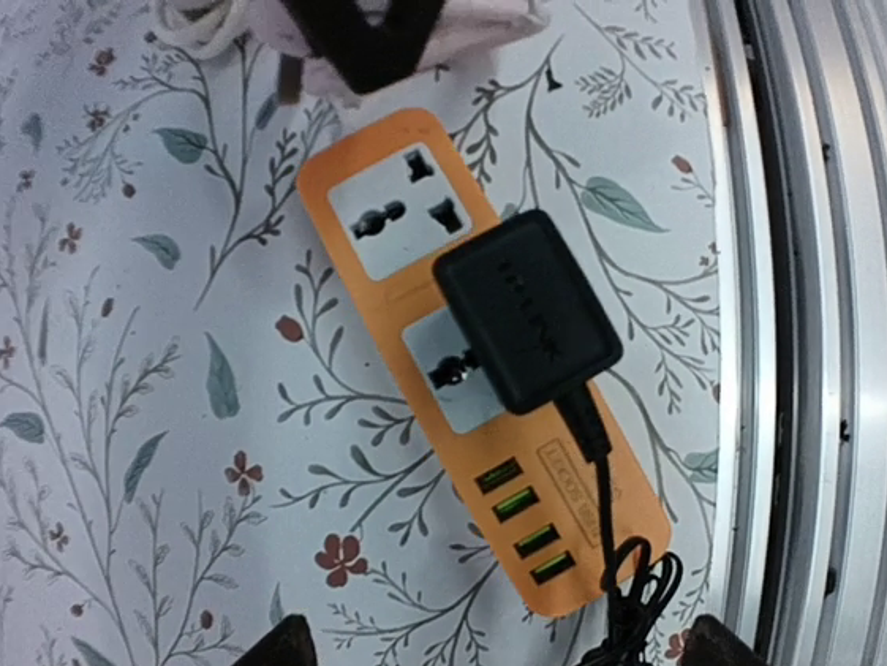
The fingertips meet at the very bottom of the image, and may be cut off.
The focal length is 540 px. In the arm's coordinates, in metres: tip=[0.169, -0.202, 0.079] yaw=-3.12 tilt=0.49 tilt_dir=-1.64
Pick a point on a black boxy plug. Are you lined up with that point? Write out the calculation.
Black boxy plug: at (525, 307)
Going straight down, the gripper lands at: (491, 566)
Error right in the picture ≈ 0.005 m
Error up in the picture ≈ 0.065 m
Picture right, in the arm's axes = (cos(yaw), sin(yaw)) = (cos(-3.12), sin(-3.12)) = (-1.000, -0.022)
Picture up, in the arm's axes = (-sin(yaw), cos(yaw)) = (0.022, -1.000)
Move = error right × picture right + error up × picture up = 0.005 × (-1.000, -0.022) + 0.065 × (0.022, -1.000) = (-0.004, -0.065) m
Goal = tip + move = (0.169, -0.202) + (-0.004, -0.065) = (0.165, -0.267) m
Distance to move = √((-0.004)² + (-0.065)²) = 0.065 m
Lined up (within 0.02 m)? 0.065 ≥ 0.02, so no
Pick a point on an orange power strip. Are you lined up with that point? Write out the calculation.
Orange power strip: at (522, 478)
Going straight down, the gripper lands at: (491, 566)
Error right in the picture ≈ 0.009 m
Error up in the picture ≈ 0.025 m
Picture right, in the arm's axes = (cos(yaw), sin(yaw)) = (cos(-3.12), sin(-3.12)) = (-1.000, -0.022)
Picture up, in the arm's axes = (-sin(yaw), cos(yaw)) = (0.022, -1.000)
Move = error right × picture right + error up × picture up = 0.009 × (-1.000, -0.022) + 0.025 × (0.022, -1.000) = (-0.008, -0.025) m
Goal = tip + move = (0.169, -0.202) + (-0.008, -0.025) = (0.161, -0.227) m
Distance to move = √((-0.008)² + (-0.025)²) = 0.026 m
Lined up (within 0.02 m)? 0.026 ≥ 0.02, so no
